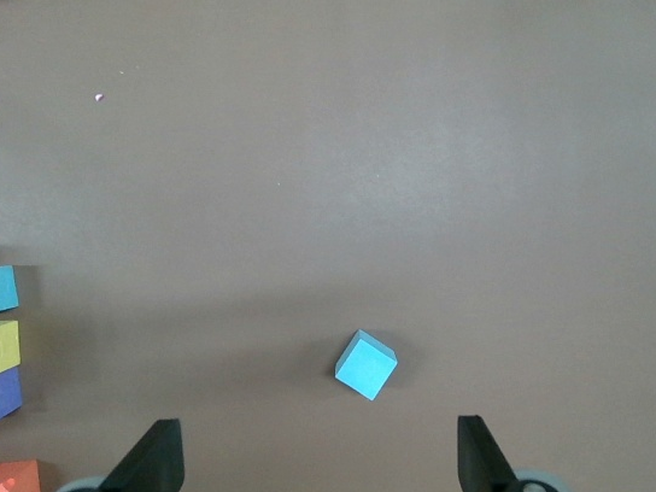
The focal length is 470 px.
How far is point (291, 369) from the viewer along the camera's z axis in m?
0.662

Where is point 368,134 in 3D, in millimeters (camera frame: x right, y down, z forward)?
(56, -153, 643)

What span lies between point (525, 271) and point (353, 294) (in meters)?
0.244

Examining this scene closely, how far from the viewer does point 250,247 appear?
656mm

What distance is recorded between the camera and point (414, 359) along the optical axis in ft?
2.148

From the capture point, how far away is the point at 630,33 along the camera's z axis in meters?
0.623

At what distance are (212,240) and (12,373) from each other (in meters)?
0.333

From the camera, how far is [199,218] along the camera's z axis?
656 mm

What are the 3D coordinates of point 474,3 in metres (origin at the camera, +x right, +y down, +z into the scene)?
(0.201, -0.333, 0.630)

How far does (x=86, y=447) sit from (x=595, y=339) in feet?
2.447

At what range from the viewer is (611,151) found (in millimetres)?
631

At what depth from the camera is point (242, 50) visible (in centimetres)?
64.4

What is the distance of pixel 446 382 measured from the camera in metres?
0.655

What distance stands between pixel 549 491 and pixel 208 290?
60.1cm

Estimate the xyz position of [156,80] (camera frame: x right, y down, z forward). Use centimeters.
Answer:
(-23.4, -22.6, 64.9)

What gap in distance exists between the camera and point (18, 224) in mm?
665

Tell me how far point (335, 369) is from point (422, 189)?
0.920 feet

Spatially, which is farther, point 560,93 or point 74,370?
point 74,370

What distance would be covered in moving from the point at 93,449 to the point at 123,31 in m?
0.586
